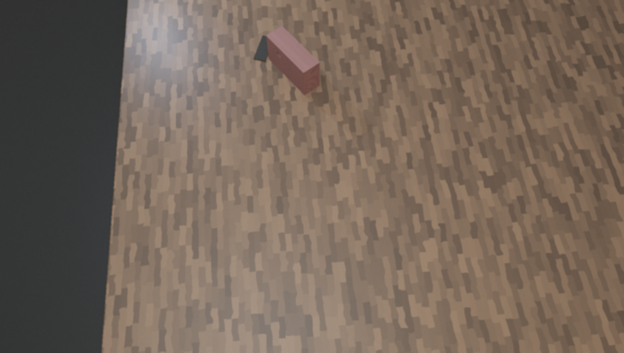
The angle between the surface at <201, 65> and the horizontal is 0°.
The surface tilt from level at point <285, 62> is 90°.
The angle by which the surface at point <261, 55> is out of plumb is 89°.
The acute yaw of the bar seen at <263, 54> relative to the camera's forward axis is 16°.
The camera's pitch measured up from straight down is 28°.
